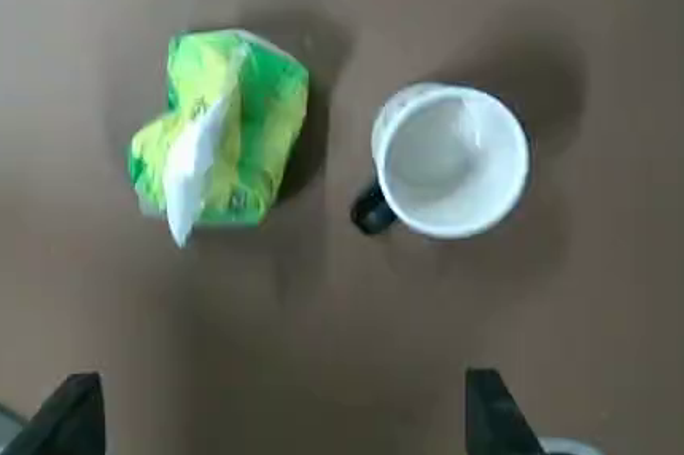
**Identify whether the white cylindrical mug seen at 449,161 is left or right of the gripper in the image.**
right

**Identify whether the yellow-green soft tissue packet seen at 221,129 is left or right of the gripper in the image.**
left

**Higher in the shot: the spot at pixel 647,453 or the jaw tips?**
the jaw tips

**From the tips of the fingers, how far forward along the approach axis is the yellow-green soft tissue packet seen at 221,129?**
24.2 cm

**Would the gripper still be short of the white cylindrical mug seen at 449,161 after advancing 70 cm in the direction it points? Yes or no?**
no

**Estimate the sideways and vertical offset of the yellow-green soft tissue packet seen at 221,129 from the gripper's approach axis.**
5.7 cm left; 4.6 cm up

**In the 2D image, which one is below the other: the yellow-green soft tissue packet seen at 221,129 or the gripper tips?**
the gripper tips

